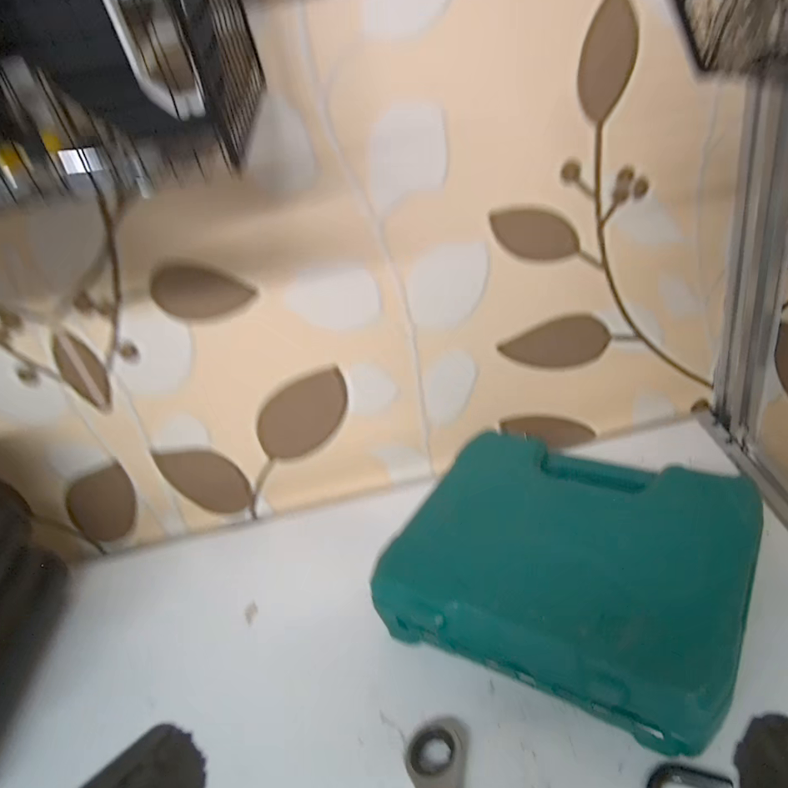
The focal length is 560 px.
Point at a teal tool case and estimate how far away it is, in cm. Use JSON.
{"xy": [569, 569], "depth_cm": 37.5}
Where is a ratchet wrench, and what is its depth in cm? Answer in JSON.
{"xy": [436, 750], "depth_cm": 35.5}
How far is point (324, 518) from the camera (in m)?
0.546
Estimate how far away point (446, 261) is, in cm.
46.8
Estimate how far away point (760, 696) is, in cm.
34.5
